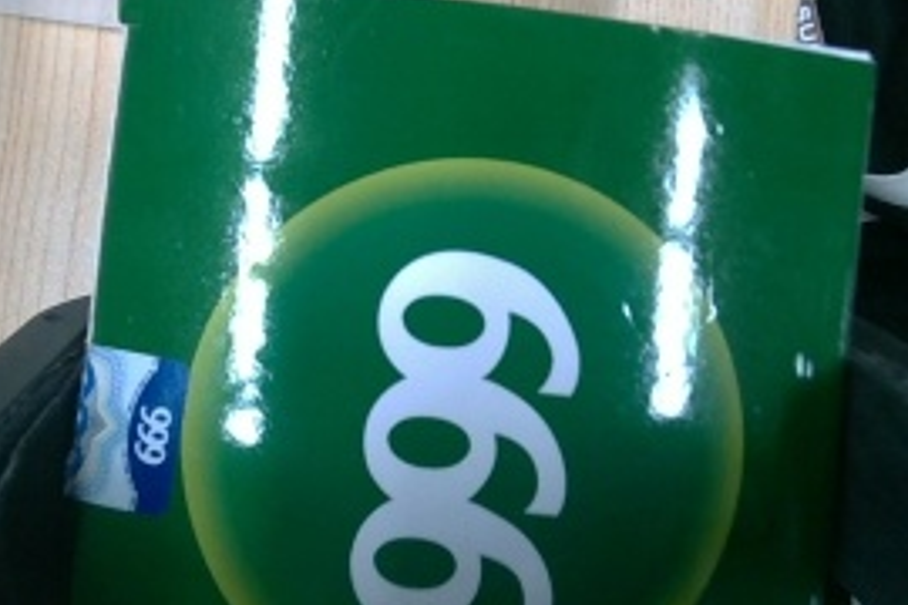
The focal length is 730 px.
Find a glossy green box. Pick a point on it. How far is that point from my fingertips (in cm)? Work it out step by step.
Where the fingertips would meet: pixel (419, 334), depth: about 11.4 cm
Glossy green box: pixel (479, 257), depth: about 7.2 cm
Forward = object depth - fingertip depth = 7.2 - 11.4 = -4.2 cm
Right of the fingertips: about 0.2 cm
Down from the fingertips: about -1.0 cm
Total distance = sqrt(forward^2 + right^2 + down^2) = sqrt((-4.2)^2 + 0.2^2 + (-1.0)^2) = 4.3 cm
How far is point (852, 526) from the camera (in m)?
0.072
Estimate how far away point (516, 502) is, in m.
0.072
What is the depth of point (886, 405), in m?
0.069
